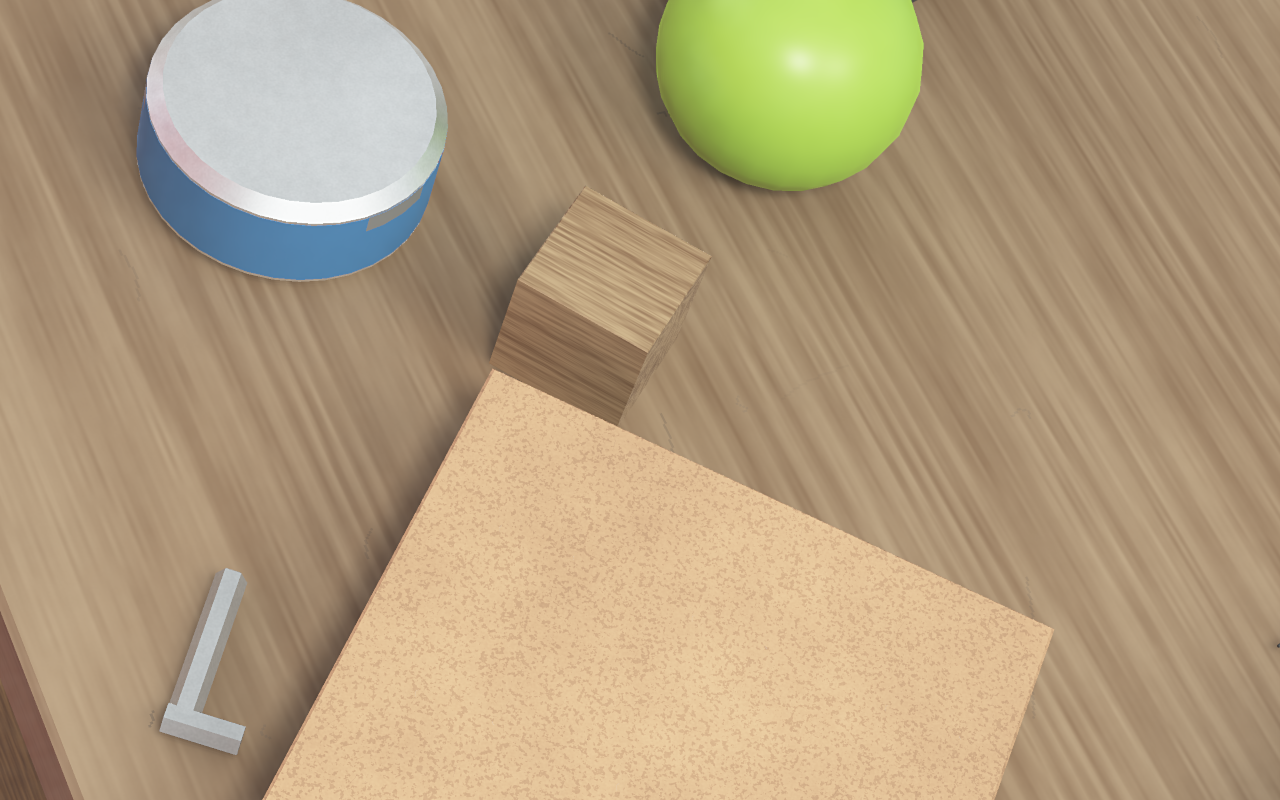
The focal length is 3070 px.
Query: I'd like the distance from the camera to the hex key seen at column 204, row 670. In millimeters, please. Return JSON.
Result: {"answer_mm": 779}
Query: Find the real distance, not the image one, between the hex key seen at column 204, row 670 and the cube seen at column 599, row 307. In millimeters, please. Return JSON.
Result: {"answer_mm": 147}
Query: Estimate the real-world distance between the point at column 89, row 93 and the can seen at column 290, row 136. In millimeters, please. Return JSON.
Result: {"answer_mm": 74}
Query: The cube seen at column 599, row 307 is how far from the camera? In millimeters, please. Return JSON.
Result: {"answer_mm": 832}
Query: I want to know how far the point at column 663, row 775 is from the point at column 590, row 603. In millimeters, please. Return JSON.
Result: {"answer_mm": 50}
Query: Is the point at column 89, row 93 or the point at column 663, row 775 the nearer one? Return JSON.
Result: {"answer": "point at column 663, row 775"}
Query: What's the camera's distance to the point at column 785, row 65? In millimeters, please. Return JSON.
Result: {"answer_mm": 869}
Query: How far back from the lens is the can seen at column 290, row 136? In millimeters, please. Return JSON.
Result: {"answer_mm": 847}
